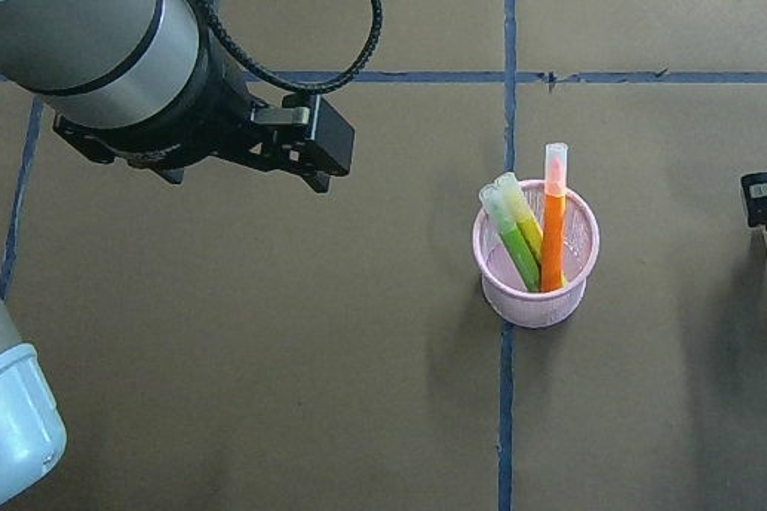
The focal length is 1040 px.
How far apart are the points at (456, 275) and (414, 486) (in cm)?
16.5
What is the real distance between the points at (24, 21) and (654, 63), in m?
0.611
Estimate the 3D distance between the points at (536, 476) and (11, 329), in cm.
46.6
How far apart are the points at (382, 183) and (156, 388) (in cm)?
23.7
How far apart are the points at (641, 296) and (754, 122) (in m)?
0.186
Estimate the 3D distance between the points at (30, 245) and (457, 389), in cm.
36.6
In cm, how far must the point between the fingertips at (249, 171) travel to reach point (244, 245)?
22.5
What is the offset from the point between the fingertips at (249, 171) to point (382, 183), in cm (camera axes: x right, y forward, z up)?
4.8, 22.5, -0.3
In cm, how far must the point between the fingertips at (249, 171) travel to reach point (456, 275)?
23.8
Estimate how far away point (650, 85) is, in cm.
89.7
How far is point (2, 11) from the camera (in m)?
0.354
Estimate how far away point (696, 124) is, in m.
0.885
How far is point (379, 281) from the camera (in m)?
0.832
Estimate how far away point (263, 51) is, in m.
0.902
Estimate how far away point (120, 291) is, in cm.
82.7
